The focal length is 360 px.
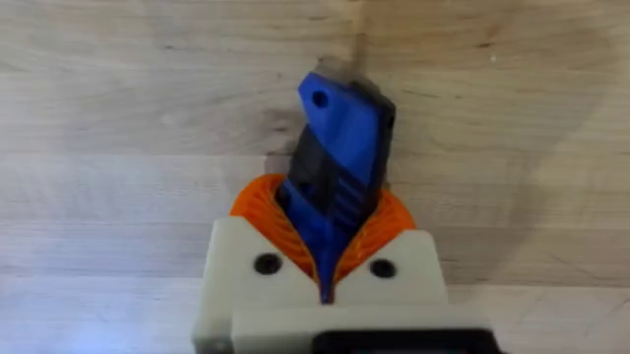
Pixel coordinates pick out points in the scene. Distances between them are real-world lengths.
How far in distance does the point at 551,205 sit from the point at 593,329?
0.114 m

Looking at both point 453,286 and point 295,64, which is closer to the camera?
point 295,64

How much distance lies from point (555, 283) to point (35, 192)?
335 mm

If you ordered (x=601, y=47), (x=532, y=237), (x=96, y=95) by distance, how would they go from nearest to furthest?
(x=601, y=47) < (x=96, y=95) < (x=532, y=237)

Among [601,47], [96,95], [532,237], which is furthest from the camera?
[532,237]

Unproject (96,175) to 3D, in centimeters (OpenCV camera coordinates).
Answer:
(-13.3, 0.2, 21.5)

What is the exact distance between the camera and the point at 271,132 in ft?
0.651

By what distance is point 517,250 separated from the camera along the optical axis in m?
0.224

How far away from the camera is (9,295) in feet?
0.860

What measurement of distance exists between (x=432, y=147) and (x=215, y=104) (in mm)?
120

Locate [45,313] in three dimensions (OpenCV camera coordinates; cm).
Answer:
(-20.5, 10.6, 26.9)

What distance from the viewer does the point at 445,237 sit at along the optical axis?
22.2 centimetres

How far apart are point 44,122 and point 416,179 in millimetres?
213

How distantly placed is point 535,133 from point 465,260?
89mm

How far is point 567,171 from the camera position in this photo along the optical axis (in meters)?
0.199

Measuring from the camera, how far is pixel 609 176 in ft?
0.654

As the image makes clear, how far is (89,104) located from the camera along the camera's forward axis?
0.196 metres

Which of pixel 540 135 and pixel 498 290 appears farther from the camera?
pixel 498 290

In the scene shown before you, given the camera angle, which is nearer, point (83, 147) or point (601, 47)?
point (601, 47)

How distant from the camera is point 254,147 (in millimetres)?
203

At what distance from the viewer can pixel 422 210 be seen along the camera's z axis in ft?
0.706

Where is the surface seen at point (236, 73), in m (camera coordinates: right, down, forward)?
(-0.042, -0.051, 0.185)

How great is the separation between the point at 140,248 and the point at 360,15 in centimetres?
19.8
